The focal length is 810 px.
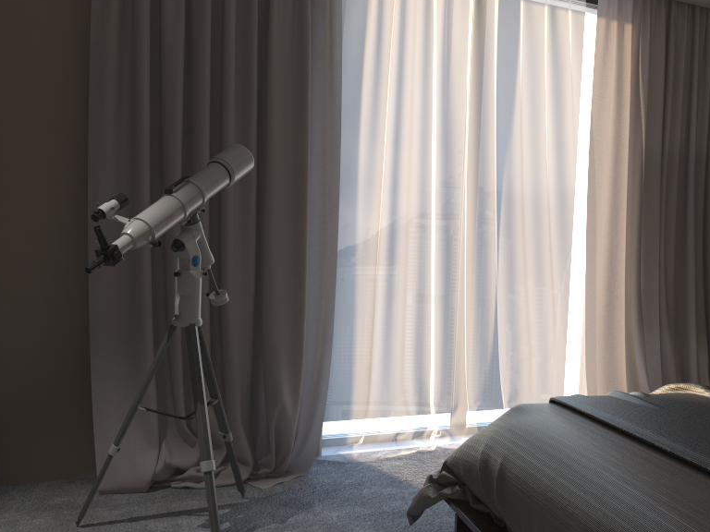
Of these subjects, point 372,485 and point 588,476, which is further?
point 372,485

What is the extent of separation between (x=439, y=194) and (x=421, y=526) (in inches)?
68.1

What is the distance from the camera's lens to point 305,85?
145 inches

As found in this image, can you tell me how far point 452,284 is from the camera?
4.08 m

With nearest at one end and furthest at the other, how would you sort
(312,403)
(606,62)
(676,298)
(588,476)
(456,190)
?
(588,476), (312,403), (456,190), (606,62), (676,298)

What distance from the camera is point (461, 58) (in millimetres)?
4013

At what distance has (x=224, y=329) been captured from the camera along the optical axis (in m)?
3.56

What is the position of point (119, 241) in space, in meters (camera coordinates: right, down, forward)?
(-0.73, -0.08, 2.71)

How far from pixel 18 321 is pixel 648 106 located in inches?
132

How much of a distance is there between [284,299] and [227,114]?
0.82 m

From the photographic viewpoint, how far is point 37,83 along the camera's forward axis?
3.48 meters

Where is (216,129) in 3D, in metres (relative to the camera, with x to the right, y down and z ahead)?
(-0.58, -0.59, 3.65)

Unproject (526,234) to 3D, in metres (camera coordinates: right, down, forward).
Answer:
(0.91, -0.17, 4.27)

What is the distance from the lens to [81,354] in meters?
3.59

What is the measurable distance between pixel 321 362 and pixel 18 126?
1.56 meters

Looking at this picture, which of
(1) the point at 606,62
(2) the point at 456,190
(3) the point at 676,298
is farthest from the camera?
(3) the point at 676,298

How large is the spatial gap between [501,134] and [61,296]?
221 centimetres

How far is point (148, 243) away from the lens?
2.79m

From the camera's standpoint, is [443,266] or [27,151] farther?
[443,266]

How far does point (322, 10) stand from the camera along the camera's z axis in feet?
12.2

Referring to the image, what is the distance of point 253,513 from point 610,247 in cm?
241

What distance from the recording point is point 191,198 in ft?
9.61

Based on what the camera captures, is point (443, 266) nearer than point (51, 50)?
No
